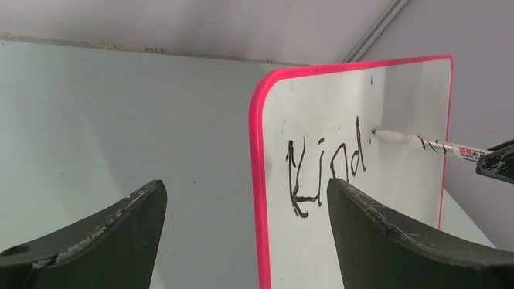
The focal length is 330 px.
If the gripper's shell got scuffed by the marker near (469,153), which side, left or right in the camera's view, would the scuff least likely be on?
Left
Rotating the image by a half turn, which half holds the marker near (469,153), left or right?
Left
